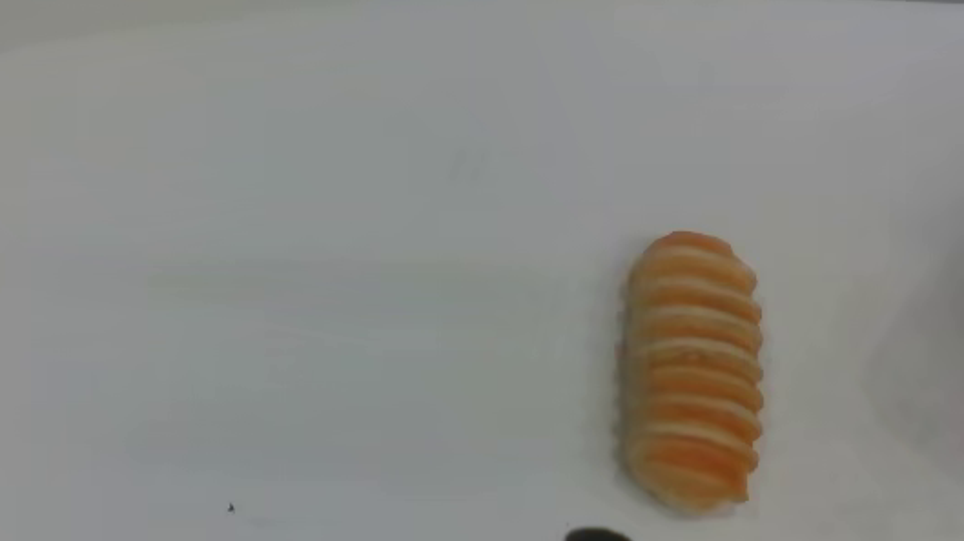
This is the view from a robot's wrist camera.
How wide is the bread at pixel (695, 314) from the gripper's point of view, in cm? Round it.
6 centimetres.
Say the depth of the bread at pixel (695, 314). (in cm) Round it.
53 centimetres.
